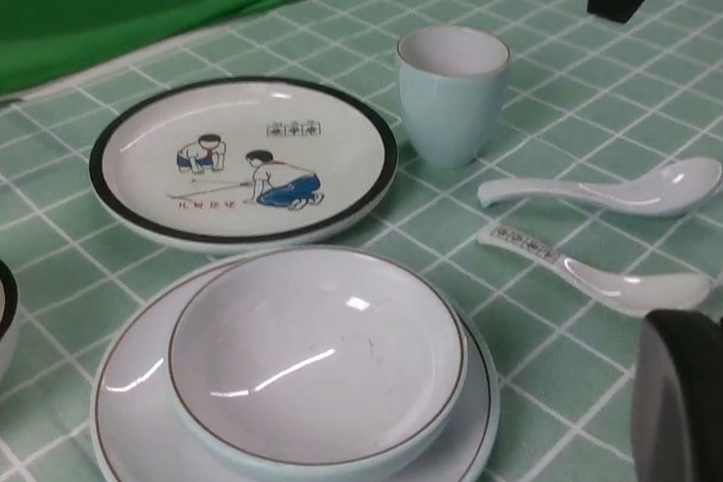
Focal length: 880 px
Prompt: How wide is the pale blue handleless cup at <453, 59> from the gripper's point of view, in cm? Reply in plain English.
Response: The real width of the pale blue handleless cup at <453, 59> is roughly 6.6 centimeters.

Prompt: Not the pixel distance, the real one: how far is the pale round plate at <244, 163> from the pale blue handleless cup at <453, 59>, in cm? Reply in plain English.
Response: The 3D distance between the pale round plate at <244, 163> and the pale blue handleless cup at <453, 59> comes to 15.5 centimeters.

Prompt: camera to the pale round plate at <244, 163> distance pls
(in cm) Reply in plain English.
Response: The pale round plate at <244, 163> sits 57.4 centimeters from the camera.

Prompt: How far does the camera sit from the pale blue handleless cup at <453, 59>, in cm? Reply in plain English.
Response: In camera coordinates, the pale blue handleless cup at <453, 59> has a depth of 58.7 centimeters.

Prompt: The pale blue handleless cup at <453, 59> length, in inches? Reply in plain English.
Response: In real life, the pale blue handleless cup at <453, 59> is about 3.7 inches long.

